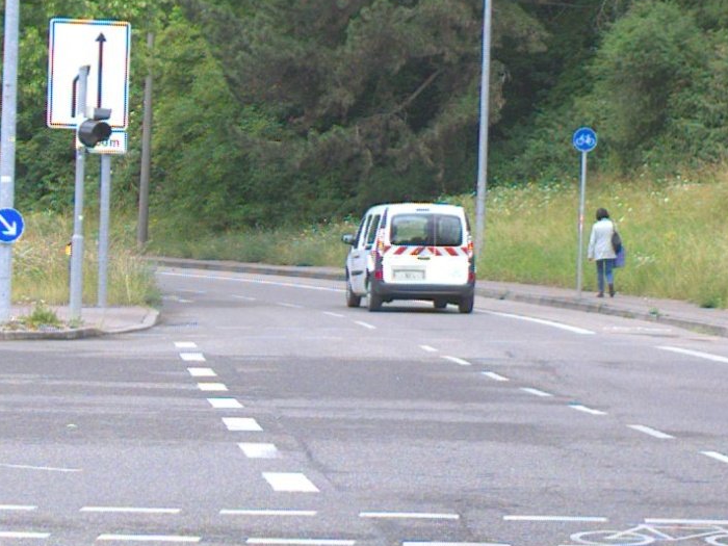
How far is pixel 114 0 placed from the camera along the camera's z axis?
6158cm

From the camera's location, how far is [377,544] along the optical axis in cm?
1631

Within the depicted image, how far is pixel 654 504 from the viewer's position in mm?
19033

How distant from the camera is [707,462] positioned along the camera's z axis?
2300 centimetres

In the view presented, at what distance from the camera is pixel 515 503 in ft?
61.9

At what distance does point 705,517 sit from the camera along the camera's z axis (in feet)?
59.9

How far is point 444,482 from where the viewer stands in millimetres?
20483

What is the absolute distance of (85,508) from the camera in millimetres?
18083

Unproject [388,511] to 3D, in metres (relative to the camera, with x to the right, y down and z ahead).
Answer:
(0.12, 1.21, 18.24)

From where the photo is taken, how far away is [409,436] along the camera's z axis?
25188 mm

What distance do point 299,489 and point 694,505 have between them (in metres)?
2.27

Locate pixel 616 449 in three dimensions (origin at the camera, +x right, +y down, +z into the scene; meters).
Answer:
(1.69, 1.18, 24.12)

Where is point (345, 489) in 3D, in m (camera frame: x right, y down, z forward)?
(-0.10, 1.20, 19.84)
